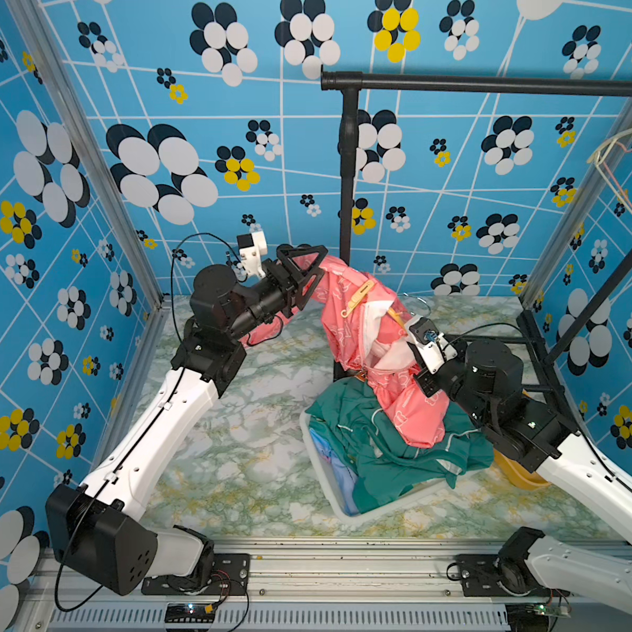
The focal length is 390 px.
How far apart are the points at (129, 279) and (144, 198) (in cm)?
24.8
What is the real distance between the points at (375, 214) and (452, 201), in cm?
19.9
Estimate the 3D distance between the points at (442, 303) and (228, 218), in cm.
69.5
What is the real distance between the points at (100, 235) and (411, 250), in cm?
83.2
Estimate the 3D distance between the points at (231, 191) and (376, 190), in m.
0.371
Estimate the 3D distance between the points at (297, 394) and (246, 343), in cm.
42.0
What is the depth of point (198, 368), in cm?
51.5
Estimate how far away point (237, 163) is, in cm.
93.5
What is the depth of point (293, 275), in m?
0.566
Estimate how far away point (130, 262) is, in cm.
111.7
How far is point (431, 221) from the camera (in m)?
1.066
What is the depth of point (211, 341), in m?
0.572
